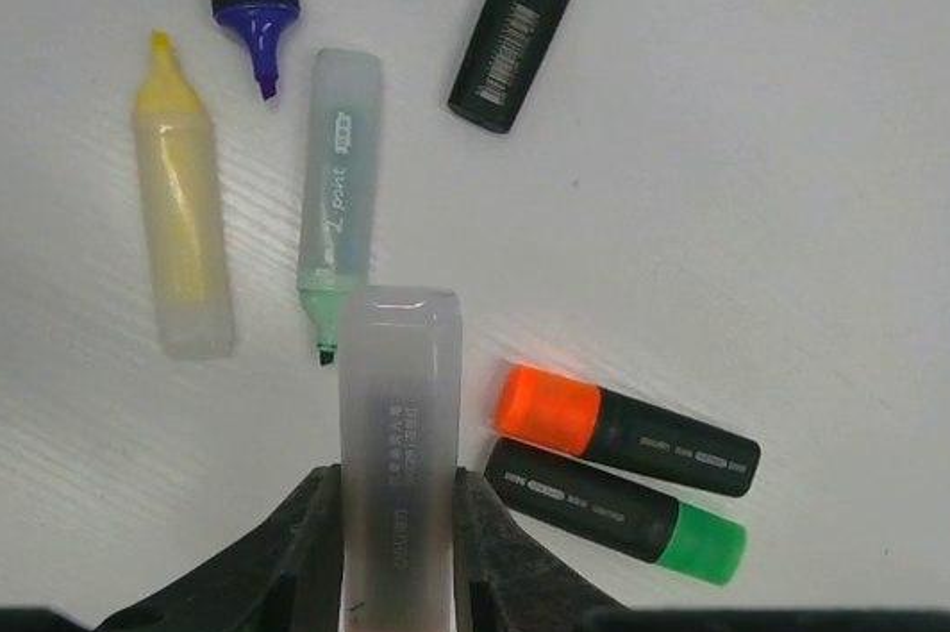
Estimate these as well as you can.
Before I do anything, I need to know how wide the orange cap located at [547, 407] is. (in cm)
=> 3.6
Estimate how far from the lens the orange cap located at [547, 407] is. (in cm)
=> 24.7
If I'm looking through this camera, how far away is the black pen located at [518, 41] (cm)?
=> 23.2
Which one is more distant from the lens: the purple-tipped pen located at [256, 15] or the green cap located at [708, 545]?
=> green cap
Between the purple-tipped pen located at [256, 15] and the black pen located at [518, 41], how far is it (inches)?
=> 3.4
